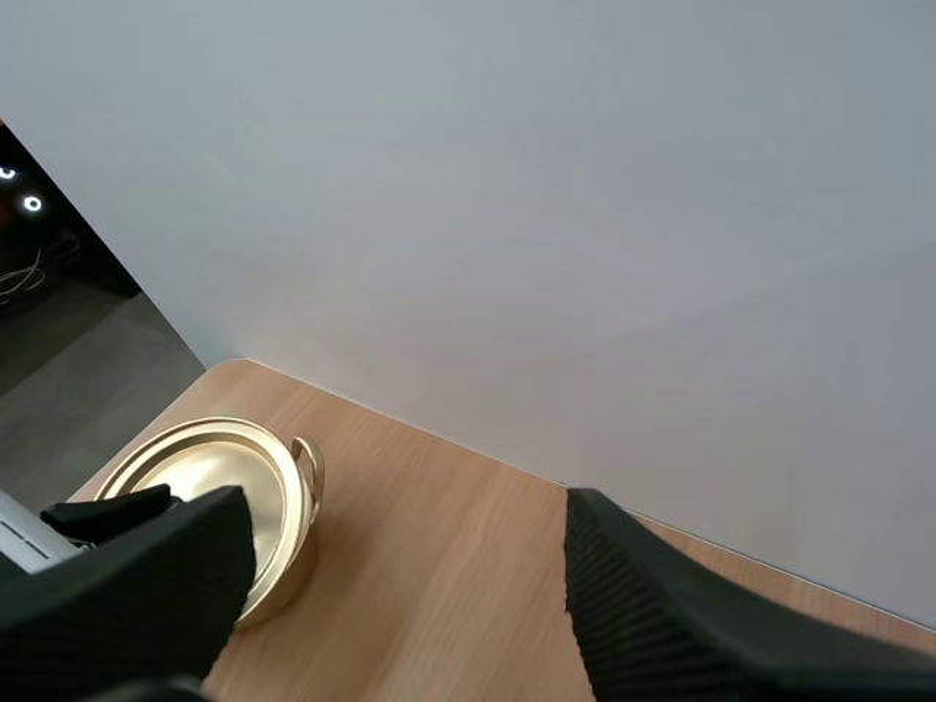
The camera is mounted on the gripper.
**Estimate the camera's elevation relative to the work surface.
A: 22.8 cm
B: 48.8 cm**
B

